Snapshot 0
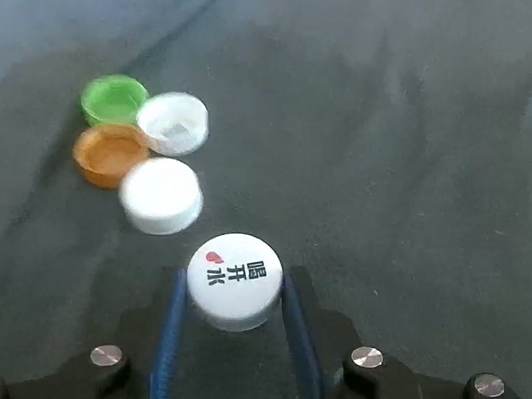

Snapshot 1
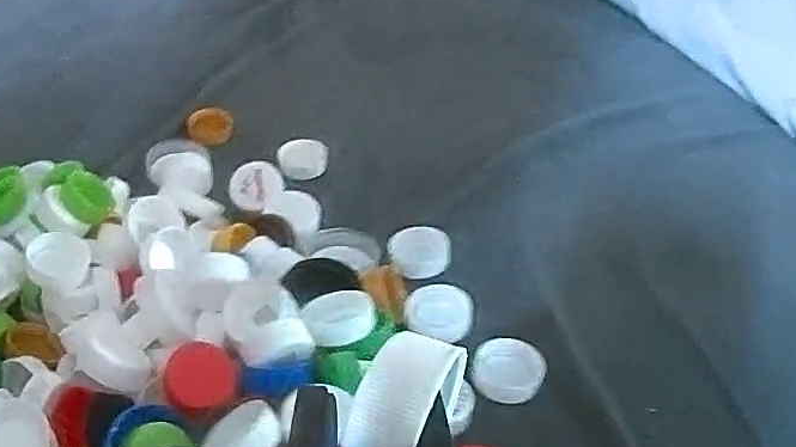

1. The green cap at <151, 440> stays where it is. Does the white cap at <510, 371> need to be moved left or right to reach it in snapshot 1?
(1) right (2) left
(2)
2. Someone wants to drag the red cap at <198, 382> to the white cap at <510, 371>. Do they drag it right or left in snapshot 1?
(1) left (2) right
(2)
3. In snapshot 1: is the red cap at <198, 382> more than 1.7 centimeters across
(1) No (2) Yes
(2)
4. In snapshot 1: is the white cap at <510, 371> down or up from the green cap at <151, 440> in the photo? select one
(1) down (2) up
(2)
